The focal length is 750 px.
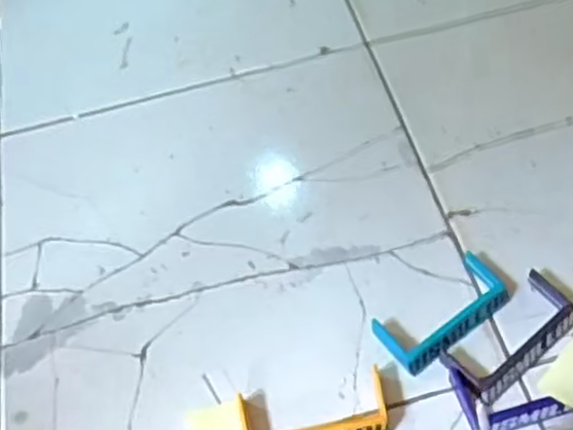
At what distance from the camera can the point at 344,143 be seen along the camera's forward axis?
2.339ft

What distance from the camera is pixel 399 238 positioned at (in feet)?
2.12

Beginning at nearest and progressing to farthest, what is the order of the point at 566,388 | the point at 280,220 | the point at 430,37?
the point at 566,388 < the point at 280,220 < the point at 430,37

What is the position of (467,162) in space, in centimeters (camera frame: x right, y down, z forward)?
(16.8, -4.9, 68.3)

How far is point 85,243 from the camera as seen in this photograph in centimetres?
69.0

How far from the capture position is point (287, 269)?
647 mm

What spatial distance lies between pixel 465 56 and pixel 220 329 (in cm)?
38.2

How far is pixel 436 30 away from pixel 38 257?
0.46 m

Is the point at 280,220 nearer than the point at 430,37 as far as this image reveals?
Yes

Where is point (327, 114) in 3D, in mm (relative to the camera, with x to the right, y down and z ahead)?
(41, -99, 737)

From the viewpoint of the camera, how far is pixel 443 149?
69.5 cm

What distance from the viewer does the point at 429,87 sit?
2.446ft

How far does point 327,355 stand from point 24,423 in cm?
24.3

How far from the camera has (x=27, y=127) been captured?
0.79 meters

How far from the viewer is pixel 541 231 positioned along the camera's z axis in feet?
2.06

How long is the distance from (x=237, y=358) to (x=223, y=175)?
0.19 meters

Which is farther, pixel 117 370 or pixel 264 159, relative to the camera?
pixel 264 159

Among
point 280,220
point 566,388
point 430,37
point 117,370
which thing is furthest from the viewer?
point 430,37

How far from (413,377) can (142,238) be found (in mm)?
276

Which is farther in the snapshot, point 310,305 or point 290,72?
point 290,72

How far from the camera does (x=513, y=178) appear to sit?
66.4 cm

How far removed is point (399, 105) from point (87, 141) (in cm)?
31.5

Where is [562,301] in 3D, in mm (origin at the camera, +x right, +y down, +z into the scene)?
(217, 68, 575)
